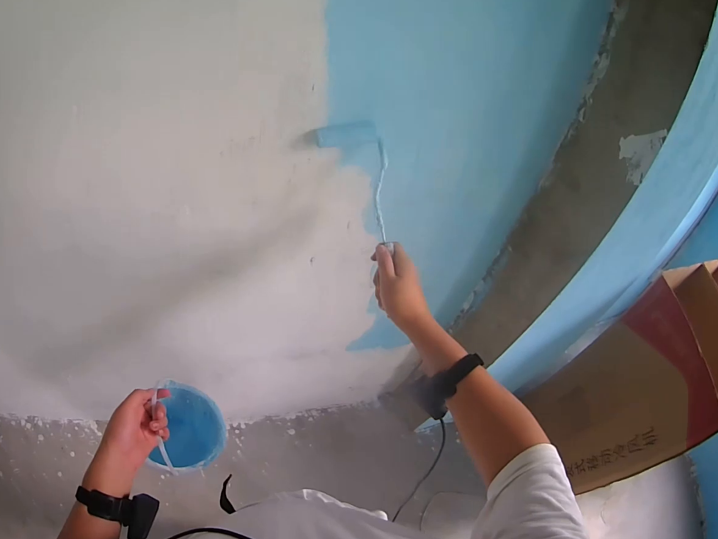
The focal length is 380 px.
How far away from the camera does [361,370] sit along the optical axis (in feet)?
4.333

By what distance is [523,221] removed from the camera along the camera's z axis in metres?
0.855

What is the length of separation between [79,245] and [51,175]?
0.159 metres

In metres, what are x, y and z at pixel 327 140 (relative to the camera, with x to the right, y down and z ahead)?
(-0.045, -0.195, 0.550)

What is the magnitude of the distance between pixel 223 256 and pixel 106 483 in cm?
46.2

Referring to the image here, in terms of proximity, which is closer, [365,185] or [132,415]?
[132,415]

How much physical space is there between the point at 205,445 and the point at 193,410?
84 millimetres

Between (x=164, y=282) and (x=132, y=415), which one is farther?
(x=164, y=282)

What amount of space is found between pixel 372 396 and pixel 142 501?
4.388 ft

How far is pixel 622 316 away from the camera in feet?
4.011

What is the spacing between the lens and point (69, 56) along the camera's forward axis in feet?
1.008

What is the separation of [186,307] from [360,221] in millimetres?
435

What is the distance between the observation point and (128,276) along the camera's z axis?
0.632 meters

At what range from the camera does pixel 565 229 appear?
2.357ft

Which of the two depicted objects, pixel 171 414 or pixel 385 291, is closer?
pixel 385 291

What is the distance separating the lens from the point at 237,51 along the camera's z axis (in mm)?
393

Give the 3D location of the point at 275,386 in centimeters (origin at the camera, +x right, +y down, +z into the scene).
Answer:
(-27.9, 41.6, 126.2)

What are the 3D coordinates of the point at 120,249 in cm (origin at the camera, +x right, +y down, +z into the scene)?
(-41.8, -2.5, 57.2)

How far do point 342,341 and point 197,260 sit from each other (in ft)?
1.760

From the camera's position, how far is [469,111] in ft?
1.942

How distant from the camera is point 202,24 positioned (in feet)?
1.143
